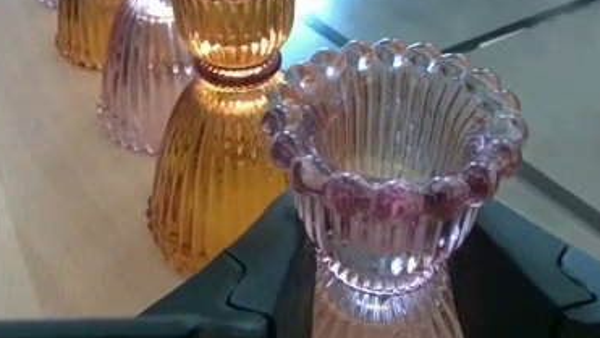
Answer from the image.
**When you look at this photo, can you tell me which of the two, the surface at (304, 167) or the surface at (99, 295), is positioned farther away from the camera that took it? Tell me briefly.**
I think the surface at (99, 295).

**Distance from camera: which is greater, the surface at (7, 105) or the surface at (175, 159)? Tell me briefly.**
The surface at (7, 105).

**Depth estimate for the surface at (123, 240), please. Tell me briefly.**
The camera is 17.7 centimeters from the surface at (123, 240).

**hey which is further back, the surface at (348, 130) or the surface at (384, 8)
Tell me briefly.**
The surface at (384, 8) sits farther back.

